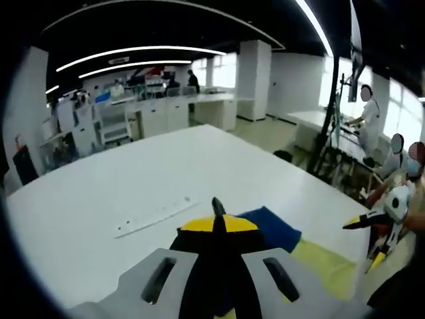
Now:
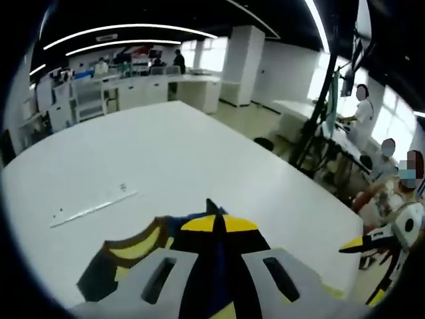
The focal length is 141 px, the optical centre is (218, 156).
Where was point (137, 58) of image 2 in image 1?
[150, 79]
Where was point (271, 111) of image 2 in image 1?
[286, 122]
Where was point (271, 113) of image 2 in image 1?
[287, 125]
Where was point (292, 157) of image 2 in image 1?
[309, 165]
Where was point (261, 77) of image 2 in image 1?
[273, 89]
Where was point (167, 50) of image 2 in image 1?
[178, 70]
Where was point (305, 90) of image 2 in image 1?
[316, 97]
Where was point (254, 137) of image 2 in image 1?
[273, 150]
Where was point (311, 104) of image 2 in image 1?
[323, 111]
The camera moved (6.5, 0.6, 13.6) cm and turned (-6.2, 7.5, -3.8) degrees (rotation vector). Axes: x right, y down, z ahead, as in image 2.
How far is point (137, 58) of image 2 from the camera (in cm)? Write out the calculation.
Same point in image 1: (150, 79)
Lens distortion: too large to triangulate
Estimated depth ≈ 372.7 cm
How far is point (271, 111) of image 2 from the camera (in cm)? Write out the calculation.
Same point in image 1: (286, 122)
Lens distortion: too large to triangulate
Estimated depth ≈ 447.7 cm
